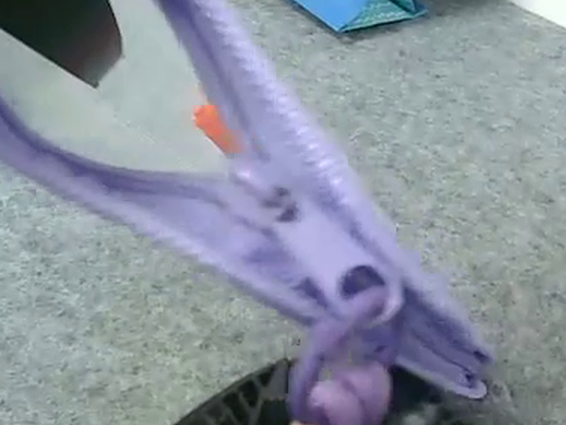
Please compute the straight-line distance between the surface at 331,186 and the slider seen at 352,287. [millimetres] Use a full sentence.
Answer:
distance from the surface at 331,186 to the slider seen at 352,287 is roughly 18 mm
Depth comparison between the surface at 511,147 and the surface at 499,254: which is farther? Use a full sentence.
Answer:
As for the surface at 511,147 and the surface at 499,254, the farther away is the surface at 511,147.
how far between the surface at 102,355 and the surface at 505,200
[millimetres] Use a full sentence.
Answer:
The distance separating the surface at 102,355 and the surface at 505,200 is roughly 212 mm.
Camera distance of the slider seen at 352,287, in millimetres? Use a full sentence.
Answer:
From the lens, the slider seen at 352,287 is about 117 mm away.
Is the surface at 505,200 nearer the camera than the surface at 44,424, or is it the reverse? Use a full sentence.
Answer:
Looking at the surface at 505,200 and the surface at 44,424, the camera sits closer to the surface at 44,424.
